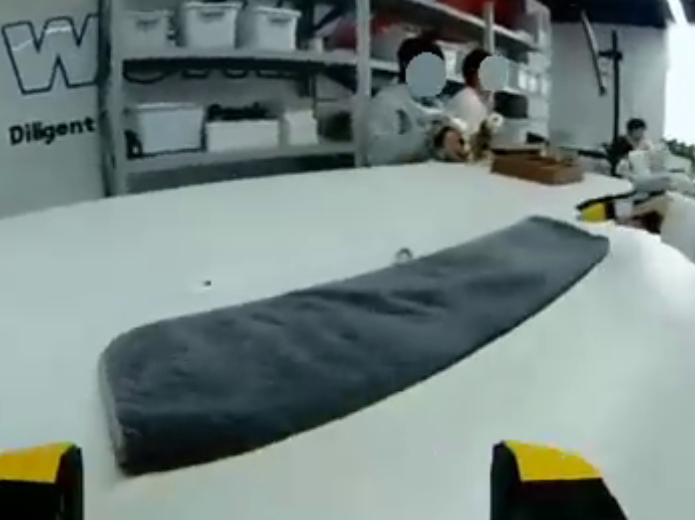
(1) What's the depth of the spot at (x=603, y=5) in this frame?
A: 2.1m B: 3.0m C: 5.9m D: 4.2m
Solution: D
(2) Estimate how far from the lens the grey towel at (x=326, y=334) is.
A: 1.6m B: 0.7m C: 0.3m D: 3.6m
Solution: C
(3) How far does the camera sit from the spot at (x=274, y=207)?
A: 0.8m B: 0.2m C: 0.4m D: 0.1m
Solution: A
